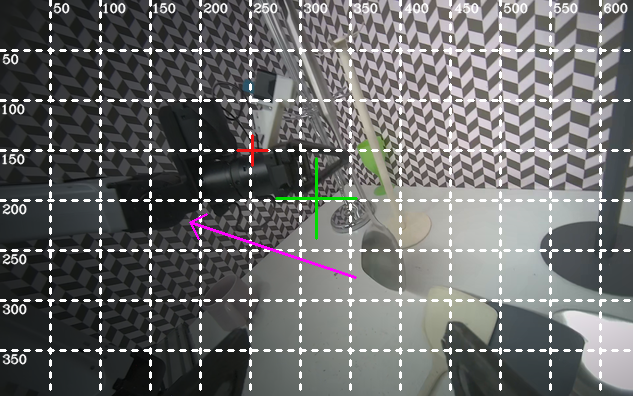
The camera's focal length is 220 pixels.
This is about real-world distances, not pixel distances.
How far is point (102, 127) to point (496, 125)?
Estimated: 88.4cm.
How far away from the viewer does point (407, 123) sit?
About 60.6cm from the camera.
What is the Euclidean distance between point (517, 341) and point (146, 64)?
About 86.8cm.
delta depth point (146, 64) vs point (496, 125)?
About 8.1cm.
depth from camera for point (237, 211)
It's roughly 74.3cm from the lens.
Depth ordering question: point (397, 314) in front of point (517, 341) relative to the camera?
no
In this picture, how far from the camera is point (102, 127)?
Roughly 51.6cm.
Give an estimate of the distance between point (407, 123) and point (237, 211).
Estimated: 58.2cm.
